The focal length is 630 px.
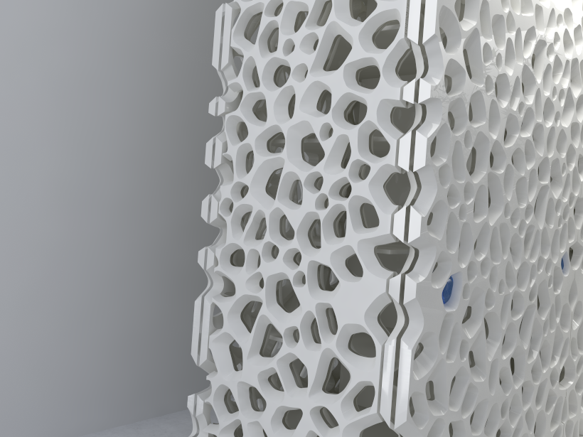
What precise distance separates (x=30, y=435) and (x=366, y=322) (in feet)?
7.54

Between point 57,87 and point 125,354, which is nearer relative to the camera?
point 57,87

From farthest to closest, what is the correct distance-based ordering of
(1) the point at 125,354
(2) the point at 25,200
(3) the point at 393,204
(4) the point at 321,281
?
1. (1) the point at 125,354
2. (2) the point at 25,200
3. (4) the point at 321,281
4. (3) the point at 393,204

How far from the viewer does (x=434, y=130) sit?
2.47m

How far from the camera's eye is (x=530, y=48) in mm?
3211

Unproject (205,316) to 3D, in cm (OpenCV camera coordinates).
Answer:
(-43, 50, 319)

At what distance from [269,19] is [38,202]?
1.73 metres

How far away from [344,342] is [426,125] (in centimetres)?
96

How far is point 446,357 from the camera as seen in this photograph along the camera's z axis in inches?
108

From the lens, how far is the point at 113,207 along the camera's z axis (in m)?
4.01

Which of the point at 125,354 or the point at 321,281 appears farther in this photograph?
the point at 125,354

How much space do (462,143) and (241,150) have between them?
1.06 metres

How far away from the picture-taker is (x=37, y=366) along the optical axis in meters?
3.68

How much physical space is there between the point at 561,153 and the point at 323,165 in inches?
68.7

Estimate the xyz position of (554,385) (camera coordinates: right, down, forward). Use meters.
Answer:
(1.58, 1.01, 3.83)

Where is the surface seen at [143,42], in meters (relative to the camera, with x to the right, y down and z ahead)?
(-0.97, -1.15, 4.10)

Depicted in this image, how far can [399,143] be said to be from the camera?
250 centimetres

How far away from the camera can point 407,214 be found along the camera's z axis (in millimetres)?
2552

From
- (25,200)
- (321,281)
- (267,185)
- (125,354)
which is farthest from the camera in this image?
(125,354)

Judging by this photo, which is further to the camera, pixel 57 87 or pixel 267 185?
pixel 57 87

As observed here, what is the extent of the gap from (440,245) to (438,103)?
57 centimetres

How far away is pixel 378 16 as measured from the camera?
8.54ft

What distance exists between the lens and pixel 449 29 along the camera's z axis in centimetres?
258
